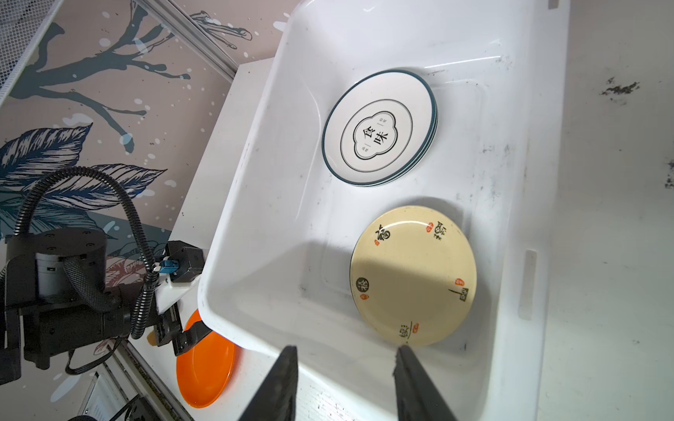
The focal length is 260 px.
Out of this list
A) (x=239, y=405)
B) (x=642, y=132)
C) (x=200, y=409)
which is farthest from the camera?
(x=200, y=409)

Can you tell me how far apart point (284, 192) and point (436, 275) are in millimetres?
231

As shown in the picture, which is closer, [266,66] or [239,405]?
[239,405]

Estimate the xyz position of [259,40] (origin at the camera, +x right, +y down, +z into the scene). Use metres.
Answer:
(-0.188, -0.386, 0.638)

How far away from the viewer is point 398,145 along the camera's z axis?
37.0cm

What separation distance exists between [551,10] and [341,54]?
0.971 feet

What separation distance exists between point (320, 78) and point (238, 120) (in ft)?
1.041

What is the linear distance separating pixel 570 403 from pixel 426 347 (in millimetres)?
126

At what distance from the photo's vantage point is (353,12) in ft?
1.170

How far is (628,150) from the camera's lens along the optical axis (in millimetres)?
251

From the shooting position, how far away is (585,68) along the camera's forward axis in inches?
11.47

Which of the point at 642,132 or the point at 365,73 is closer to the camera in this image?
the point at 642,132

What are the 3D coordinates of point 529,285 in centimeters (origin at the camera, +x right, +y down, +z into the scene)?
(11.3, 4.1, 14.9)

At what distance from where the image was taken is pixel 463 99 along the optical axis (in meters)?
0.356

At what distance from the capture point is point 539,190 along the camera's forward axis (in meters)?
0.160

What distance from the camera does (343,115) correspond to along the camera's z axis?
43.6 cm

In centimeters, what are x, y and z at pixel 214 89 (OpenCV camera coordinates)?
(-35.0, -32.5, 75.8)

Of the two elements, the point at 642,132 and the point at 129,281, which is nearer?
the point at 642,132

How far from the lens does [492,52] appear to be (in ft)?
1.113

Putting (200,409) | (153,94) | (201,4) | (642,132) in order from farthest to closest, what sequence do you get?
(153,94), (201,4), (200,409), (642,132)

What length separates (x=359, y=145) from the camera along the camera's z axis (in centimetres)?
40.8

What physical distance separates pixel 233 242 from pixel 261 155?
11.1 cm

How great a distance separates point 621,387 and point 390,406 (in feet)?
0.675
